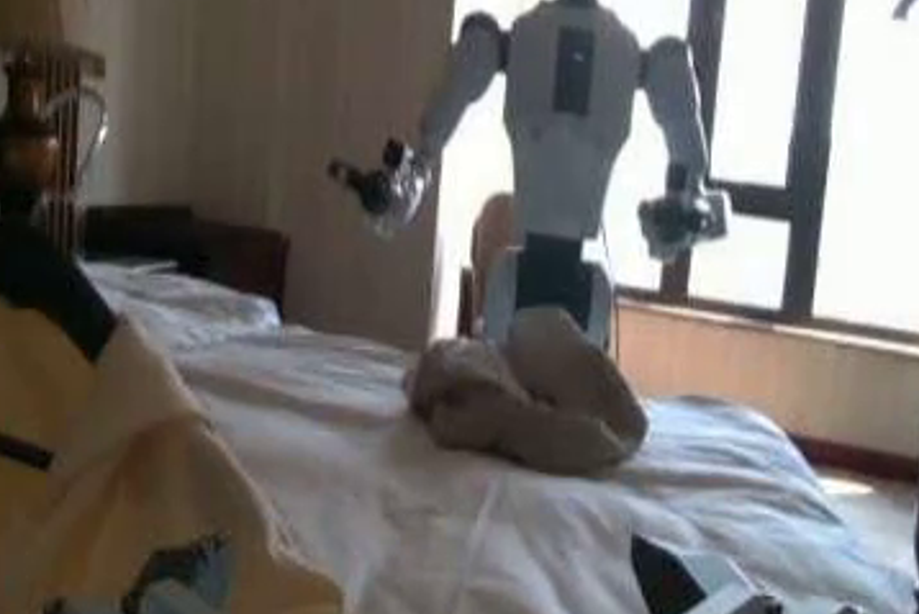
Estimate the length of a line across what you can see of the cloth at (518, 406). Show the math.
True span ≈ 29.3 cm
Edge pixels: (434, 438), (617, 369)
Span in pixels = √((617 - 434)² + (438 - 369)²) = 196 px
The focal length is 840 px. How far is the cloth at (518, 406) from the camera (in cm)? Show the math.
Depth = focal length × true span / span in pixels = 840 × 29.3 / 196 = 125.6 cm
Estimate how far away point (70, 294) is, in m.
0.532
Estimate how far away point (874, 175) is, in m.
4.279
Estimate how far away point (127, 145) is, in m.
3.289
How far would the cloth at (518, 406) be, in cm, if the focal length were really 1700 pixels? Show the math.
Depth = focal length × true span / span in pixels = 1700 × 29.3 / 196 = 254.1 cm
